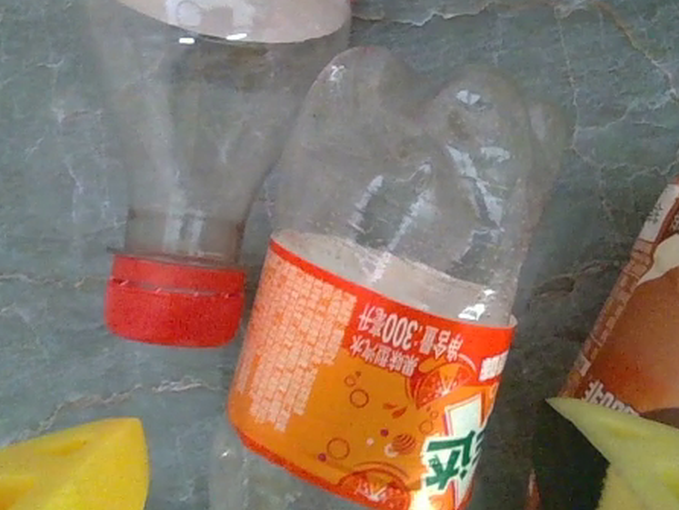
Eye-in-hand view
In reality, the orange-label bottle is 51 millimetres wide.
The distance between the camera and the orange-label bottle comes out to 108 millimetres.
